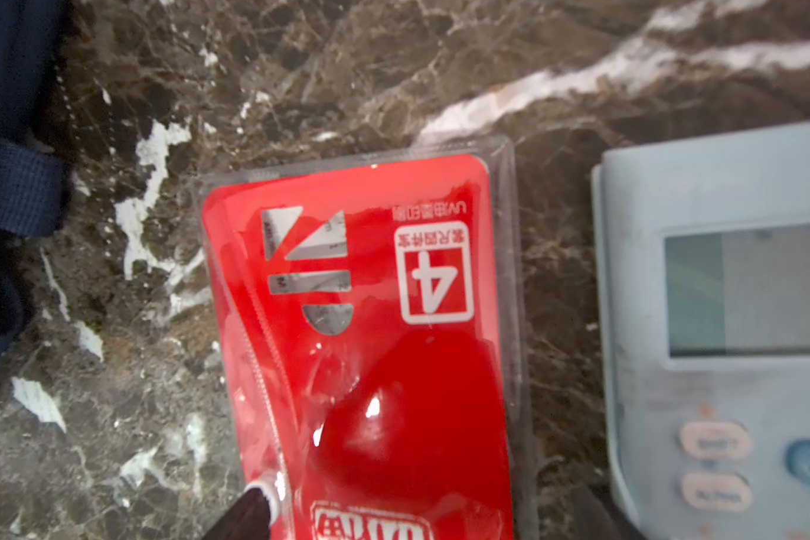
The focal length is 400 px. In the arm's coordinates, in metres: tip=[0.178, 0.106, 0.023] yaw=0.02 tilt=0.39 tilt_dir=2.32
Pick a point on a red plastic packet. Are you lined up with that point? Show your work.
Red plastic packet: pixel (376, 328)
Spot straight below the gripper: (423, 456)
Offset right in the picture: about -0.012 m
Offset up in the picture: about 0.030 m
Picture right, in the arm's axes = (cos(yaw), sin(yaw)) = (cos(0.02), sin(0.02)) = (1.000, 0.020)
Picture up, in the arm's axes = (-sin(yaw), cos(yaw)) = (-0.020, 1.000)
Move = offset right * picture right + offset up * picture up = -0.012 * (1.000, 0.020) + 0.030 * (-0.020, 1.000) = (-0.013, 0.030) m
Target = tip + move = (0.178, 0.106) + (-0.013, 0.030) = (0.165, 0.136) m
Length of the move = sqrt((-0.013)^2 + 0.030^2) = 0.033 m
Lined up (within 0.02 m)? 0.033 >= 0.02, so no
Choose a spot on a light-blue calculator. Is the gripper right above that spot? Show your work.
Light-blue calculator: pixel (806, 297)
Spot straight below the gripper: (423, 456)
Offset right in the picture: about 0.073 m
Offset up in the picture: about 0.046 m
Picture right, in the arm's axes = (cos(yaw), sin(yaw)) = (cos(0.02), sin(0.02)) = (1.000, 0.020)
Picture up, in the arm's axes = (-sin(yaw), cos(yaw)) = (-0.020, 1.000)
Move = offset right * picture right + offset up * picture up = 0.073 * (1.000, 0.020) + 0.046 * (-0.020, 1.000) = (0.072, 0.047) m
Target = tip + move = (0.178, 0.106) + (0.072, 0.047) = (0.250, 0.153) m
Length of the move = sqrt(0.072^2 + 0.047^2) = 0.086 m
Lined up (within 0.02 m)? 0.086 >= 0.02, so no
